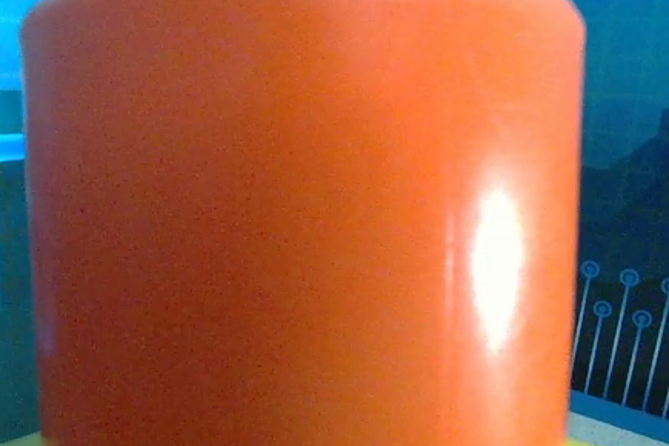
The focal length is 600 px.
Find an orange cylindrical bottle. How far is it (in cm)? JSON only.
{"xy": [302, 71], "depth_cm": 4.5}
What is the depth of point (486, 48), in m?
0.047
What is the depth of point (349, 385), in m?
0.047
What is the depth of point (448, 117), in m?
0.047
